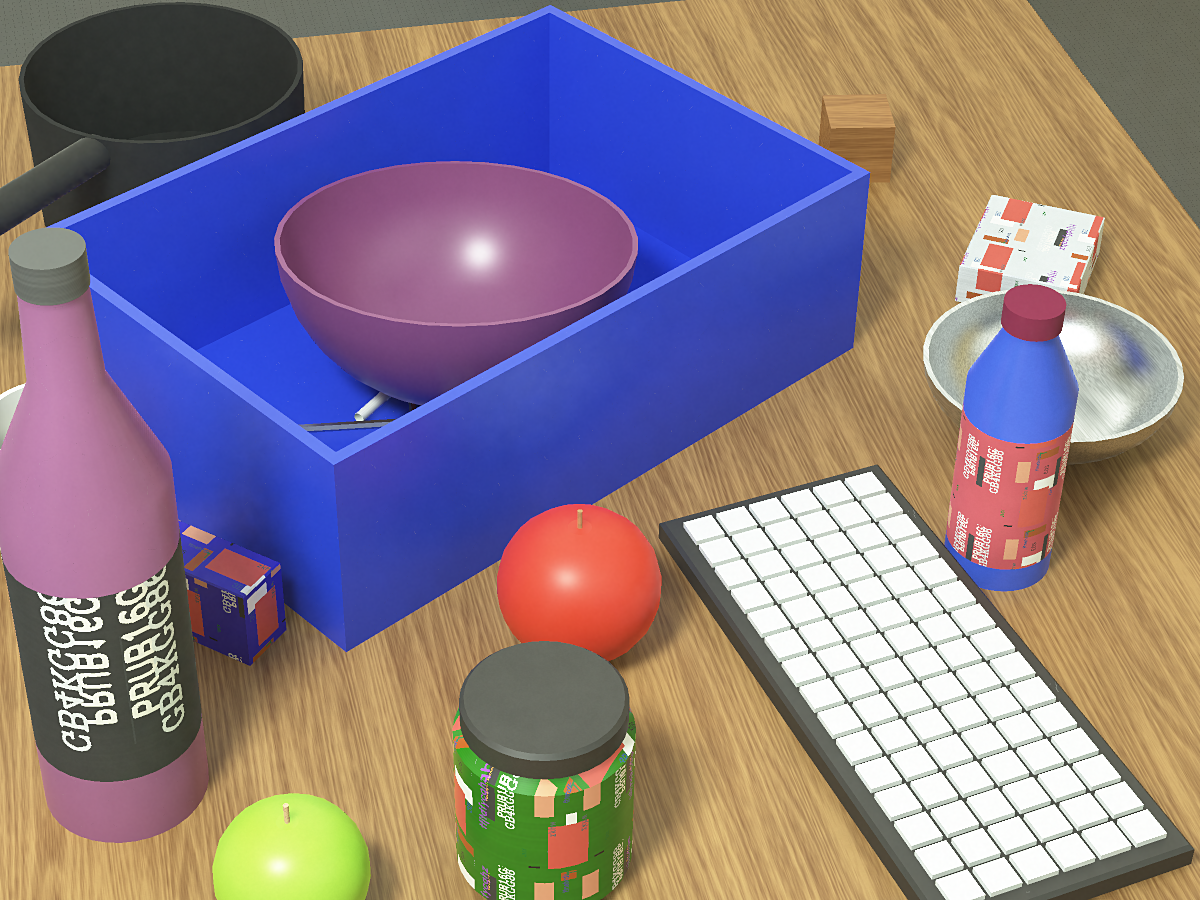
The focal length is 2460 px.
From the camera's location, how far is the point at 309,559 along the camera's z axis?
1213mm

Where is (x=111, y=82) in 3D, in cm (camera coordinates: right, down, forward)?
(-31.1, -23.4, 156.8)

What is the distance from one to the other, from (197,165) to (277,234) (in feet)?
0.20

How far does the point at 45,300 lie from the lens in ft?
3.17

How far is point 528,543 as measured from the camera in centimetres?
119.0

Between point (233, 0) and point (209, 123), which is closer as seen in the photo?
point (209, 123)

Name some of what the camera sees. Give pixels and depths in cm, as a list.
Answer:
- jar (544, 774): 103.7 cm
- cube (859, 132): 155.2 cm

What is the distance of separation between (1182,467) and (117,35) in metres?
0.71

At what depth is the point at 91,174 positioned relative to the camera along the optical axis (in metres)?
1.42

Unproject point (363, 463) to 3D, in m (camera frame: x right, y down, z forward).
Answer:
(-0.112, 0.006, 1.167)

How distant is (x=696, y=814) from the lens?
3.756 feet

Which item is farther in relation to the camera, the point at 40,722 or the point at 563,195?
the point at 563,195

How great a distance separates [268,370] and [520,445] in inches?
8.64

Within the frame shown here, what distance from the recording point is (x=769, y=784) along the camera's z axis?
1160 mm

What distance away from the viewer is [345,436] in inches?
53.47

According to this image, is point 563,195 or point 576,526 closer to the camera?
point 576,526

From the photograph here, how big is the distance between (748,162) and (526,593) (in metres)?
0.36

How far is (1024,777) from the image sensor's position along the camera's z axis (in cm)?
114.6
